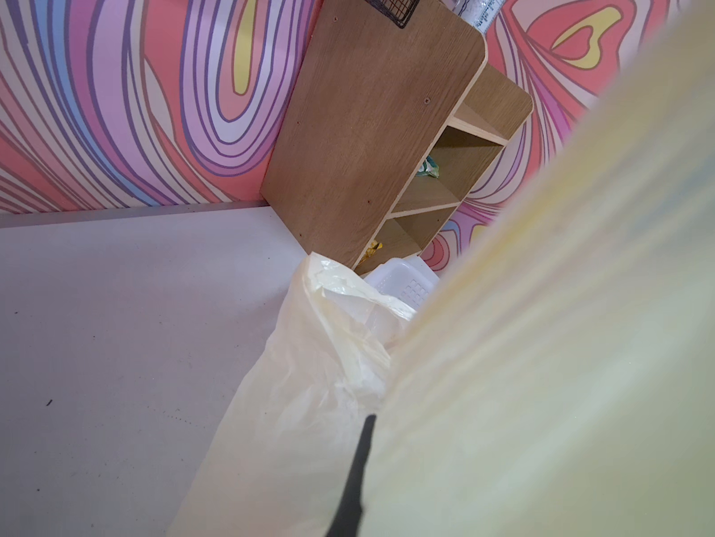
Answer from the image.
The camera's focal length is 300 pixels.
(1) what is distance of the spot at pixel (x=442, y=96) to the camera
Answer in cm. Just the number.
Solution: 36.0
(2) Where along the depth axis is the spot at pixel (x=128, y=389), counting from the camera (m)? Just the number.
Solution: 0.318
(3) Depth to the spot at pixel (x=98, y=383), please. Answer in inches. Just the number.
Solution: 12.2
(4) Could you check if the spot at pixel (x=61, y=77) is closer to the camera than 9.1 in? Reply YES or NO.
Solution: NO.
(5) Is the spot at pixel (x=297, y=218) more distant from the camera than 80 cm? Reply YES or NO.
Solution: NO.
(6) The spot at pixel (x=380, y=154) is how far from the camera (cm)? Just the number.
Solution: 43.2
